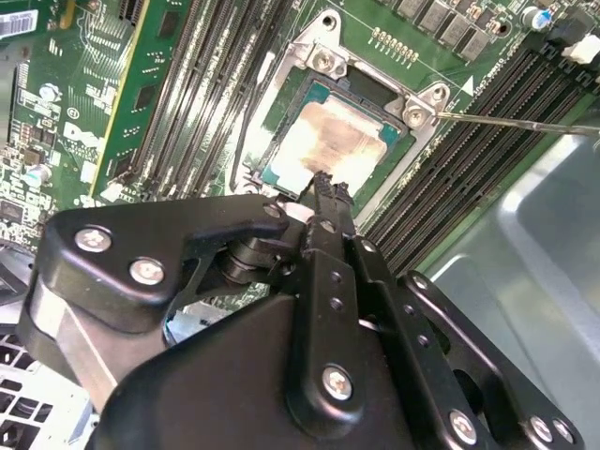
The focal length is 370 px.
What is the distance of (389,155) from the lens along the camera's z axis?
176 mm

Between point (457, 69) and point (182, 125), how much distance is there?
0.121 meters

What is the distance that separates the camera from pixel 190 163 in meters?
0.179

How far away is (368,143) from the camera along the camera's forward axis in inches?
6.54

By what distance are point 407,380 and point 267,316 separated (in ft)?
0.103

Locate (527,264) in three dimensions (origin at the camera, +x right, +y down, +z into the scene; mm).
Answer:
(101, 18, 163)

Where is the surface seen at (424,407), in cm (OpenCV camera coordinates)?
(2.3, 3.4, 6.8)

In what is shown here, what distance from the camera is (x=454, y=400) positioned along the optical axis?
0.071m

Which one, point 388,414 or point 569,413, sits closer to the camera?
point 388,414

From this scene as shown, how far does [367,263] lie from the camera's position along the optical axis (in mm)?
115

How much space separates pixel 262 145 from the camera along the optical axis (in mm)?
173

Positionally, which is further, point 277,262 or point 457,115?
point 457,115

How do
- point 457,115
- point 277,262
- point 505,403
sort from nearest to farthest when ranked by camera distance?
1. point 505,403
2. point 277,262
3. point 457,115

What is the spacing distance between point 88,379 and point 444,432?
6.1 cm

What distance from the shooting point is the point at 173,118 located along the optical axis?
16.6 centimetres

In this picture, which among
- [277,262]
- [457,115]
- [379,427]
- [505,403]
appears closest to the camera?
[379,427]

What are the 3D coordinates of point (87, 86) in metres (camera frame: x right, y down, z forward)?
(-0.092, -0.060, 0.161)

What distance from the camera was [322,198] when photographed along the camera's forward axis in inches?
5.77

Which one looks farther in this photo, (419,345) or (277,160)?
(277,160)

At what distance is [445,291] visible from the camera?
202 mm

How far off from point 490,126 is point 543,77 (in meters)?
0.026

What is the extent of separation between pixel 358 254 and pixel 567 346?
87 millimetres

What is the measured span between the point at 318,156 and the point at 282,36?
5.2 cm
